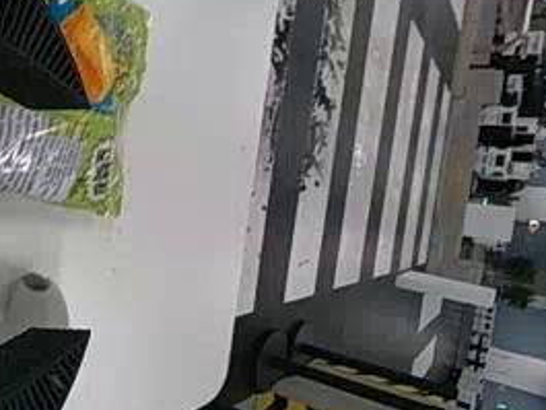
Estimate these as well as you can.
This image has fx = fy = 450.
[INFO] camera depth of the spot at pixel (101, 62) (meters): 0.297
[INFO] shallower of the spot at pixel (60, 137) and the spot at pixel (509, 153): spot at pixel (60, 137)
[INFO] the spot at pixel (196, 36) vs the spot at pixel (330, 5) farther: spot at pixel (330, 5)
